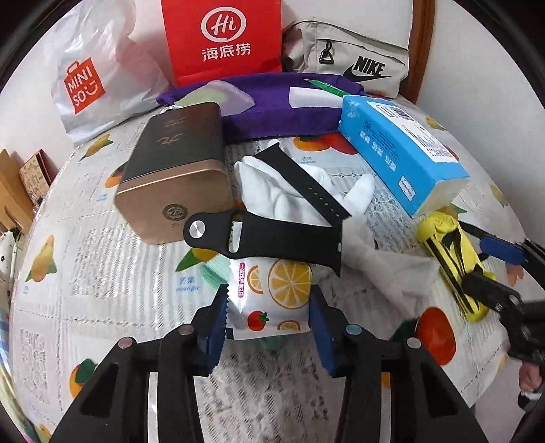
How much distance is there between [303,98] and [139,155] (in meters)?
0.237

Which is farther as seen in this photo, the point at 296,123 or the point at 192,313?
the point at 296,123

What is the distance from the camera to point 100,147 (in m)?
0.257

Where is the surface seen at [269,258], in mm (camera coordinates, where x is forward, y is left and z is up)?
(110, 0, -12)

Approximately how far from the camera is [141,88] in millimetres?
264

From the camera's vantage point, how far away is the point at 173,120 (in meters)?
0.151

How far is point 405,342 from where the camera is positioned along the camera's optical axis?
0.062 m

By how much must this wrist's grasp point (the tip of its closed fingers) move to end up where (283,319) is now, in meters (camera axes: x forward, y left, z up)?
(-0.026, -0.008, -0.009)

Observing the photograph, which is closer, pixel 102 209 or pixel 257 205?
pixel 257 205

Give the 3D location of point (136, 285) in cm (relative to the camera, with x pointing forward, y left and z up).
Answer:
(13.3, 10.1, -3.7)

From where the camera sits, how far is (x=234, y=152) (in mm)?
217

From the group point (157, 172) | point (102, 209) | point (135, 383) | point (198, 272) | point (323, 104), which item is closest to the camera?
point (135, 383)

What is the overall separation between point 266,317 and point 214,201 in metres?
0.080

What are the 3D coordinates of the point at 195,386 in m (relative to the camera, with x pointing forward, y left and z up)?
(0.099, 0.045, -0.092)

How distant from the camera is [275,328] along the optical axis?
4.10 inches

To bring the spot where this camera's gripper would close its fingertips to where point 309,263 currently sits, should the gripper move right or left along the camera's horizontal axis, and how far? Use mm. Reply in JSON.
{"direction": "right", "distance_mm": 23}

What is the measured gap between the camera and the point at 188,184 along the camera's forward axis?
0.117m

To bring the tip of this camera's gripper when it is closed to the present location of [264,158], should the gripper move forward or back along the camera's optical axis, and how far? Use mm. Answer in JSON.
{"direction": "forward", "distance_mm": 46}

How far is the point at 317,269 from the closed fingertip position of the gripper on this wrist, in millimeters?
36

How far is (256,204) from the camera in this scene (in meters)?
0.132

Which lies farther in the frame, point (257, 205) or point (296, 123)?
point (296, 123)

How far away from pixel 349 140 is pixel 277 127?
3.63 inches

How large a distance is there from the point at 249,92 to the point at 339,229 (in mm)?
345

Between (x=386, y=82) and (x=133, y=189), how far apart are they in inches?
22.50

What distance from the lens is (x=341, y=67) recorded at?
1.071 feet

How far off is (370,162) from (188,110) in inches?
7.85

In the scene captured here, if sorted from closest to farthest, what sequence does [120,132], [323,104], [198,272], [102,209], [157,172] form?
[157,172], [198,272], [102,209], [323,104], [120,132]
